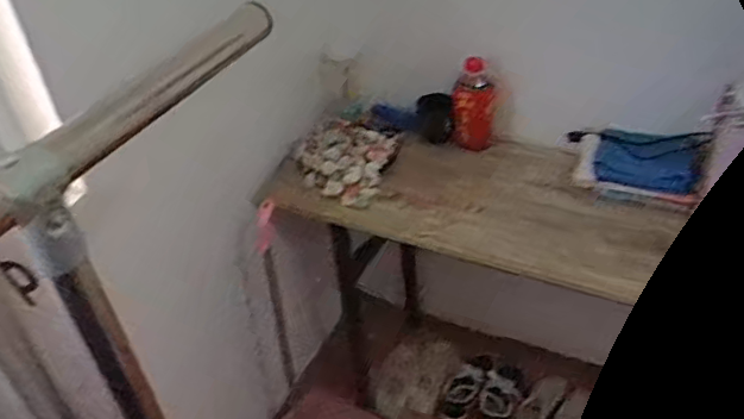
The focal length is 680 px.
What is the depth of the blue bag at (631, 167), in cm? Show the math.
Opposite edges: (566, 138), (712, 142)
Physical size ≈ 29.0 cm
Apparent size = √((712 - 566)² + (142 - 138)²) = 146 px
Distance = focal length · physical size / apparent size = 680 · 29.0 / 146 = 135.1 cm
